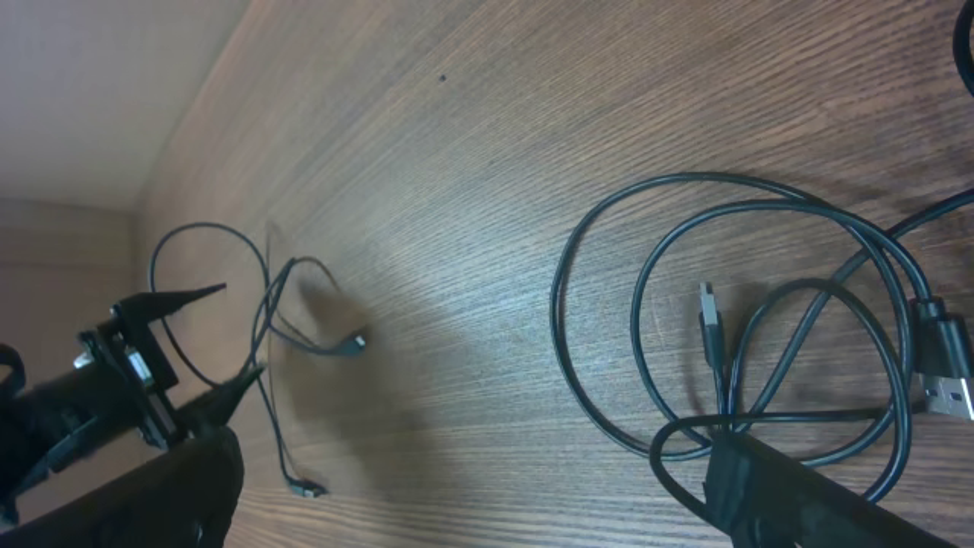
Figure out whether the small plug at (945,356) lies left or right of the hand.
right
How far must you still advance to be level with the small plug at (945,356)?
1.7 inches
